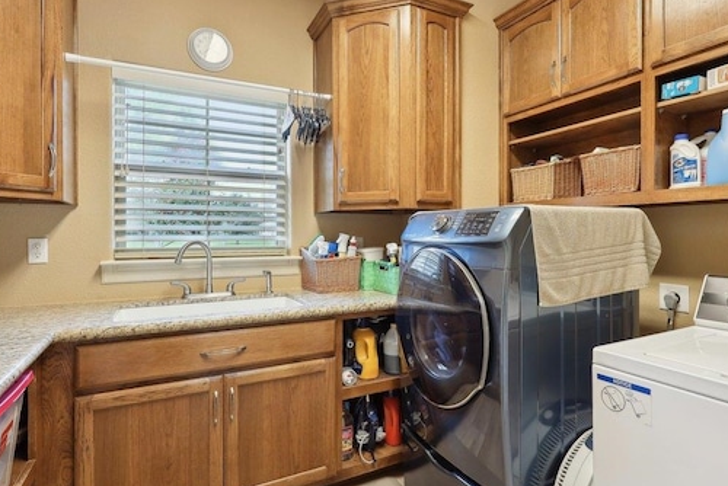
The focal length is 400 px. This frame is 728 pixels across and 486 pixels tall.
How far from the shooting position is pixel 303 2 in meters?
2.34

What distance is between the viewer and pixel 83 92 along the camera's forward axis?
6.25 feet

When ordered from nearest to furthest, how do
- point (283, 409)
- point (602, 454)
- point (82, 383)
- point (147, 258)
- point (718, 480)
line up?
point (718, 480), point (602, 454), point (82, 383), point (283, 409), point (147, 258)

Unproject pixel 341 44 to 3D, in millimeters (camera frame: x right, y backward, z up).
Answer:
(-117, -2121, 1064)

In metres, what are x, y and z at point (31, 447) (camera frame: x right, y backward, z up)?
(-1.06, -1.33, -0.65)

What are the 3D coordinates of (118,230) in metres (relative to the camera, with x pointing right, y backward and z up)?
(-1.20, -2.00, 0.06)

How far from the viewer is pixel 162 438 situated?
1.49 metres

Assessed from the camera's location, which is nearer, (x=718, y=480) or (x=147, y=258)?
(x=718, y=480)

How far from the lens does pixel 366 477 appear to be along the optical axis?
6.52 ft

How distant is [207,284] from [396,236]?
45.9 inches

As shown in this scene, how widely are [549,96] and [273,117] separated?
1.50 metres

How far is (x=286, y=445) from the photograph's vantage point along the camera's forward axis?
5.52 feet

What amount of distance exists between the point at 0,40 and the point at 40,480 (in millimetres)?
1473

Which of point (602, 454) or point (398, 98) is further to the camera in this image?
point (398, 98)

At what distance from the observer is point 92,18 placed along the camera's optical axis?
1.90m

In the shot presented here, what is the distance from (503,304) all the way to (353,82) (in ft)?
4.78

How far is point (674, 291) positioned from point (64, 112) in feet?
8.85

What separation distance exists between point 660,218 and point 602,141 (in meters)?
0.49

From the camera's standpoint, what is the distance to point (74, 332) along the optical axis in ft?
4.46

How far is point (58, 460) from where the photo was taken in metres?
1.37

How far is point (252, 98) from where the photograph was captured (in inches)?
87.0

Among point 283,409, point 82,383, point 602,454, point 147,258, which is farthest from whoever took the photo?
point 147,258

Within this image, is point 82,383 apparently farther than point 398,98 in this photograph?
No
